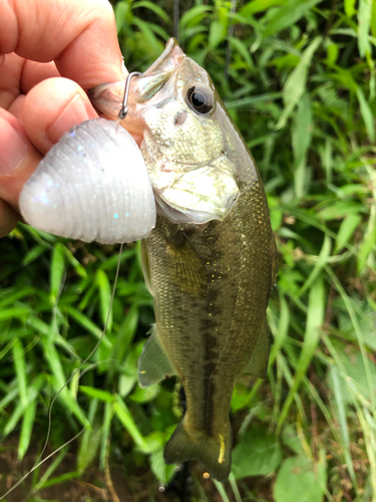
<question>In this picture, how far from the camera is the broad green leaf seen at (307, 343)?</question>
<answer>It's about 0.241m away.</answer>
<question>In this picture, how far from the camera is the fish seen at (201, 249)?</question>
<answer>It's about 0.150m away.</answer>
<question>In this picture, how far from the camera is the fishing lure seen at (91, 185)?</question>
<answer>It's about 0.103m away.</answer>
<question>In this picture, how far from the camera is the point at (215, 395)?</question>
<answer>It's about 0.185m away.</answer>
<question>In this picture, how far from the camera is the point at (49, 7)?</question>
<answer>It's about 0.140m away.</answer>
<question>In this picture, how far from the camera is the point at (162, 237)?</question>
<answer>It's about 0.150m away.</answer>
